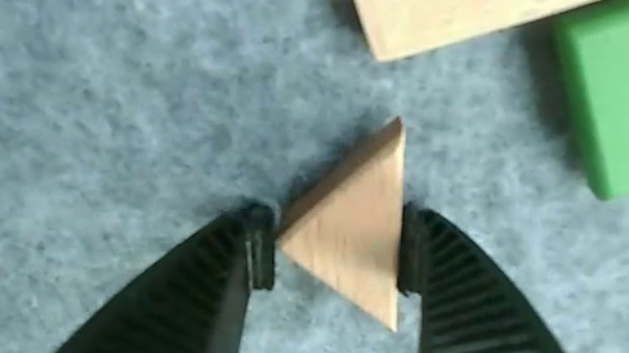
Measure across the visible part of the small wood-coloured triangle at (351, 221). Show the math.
Physical size ≈ 2.3 cm
Edge pixels: (282, 218), (402, 224)
Size in pixels = √((402 - 282)² + (224 - 218)²) = 120 px
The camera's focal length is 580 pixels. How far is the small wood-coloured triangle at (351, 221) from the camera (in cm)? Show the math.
Depth = focal length · physical size / size in pixels = 580 · 2.3 / 120 = 11.1 cm
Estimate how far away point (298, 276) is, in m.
0.120
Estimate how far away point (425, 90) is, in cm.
9.8
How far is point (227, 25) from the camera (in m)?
0.095
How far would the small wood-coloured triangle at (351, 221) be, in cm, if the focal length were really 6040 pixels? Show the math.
Depth = focal length · physical size / size in pixels = 6040 · 2.3 / 120 = 115.8 cm
